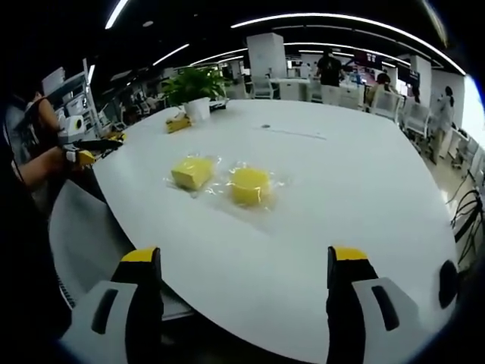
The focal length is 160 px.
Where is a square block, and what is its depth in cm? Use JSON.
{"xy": [192, 171], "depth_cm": 35.0}
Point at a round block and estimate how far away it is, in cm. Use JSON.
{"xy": [250, 185], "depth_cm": 28.7}
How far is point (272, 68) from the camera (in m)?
4.438
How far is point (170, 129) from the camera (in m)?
0.755
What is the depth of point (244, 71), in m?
4.706
